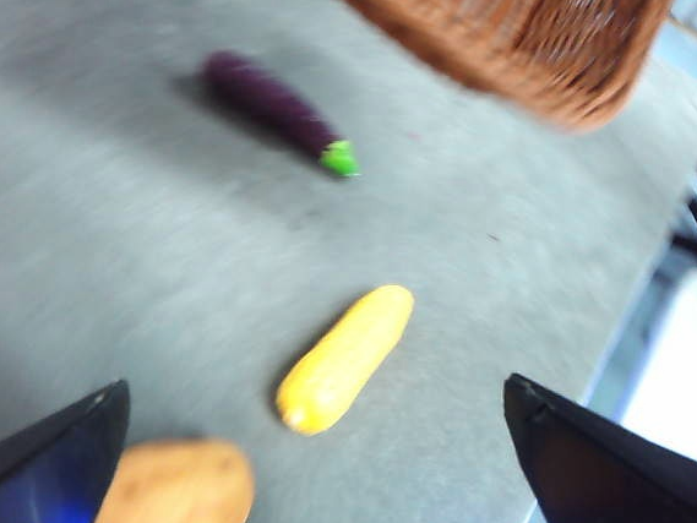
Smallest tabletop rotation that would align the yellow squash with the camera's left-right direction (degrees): 57
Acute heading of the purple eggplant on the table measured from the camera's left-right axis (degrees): 33
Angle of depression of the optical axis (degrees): 50
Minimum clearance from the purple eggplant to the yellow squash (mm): 129
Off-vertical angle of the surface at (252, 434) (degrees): 90
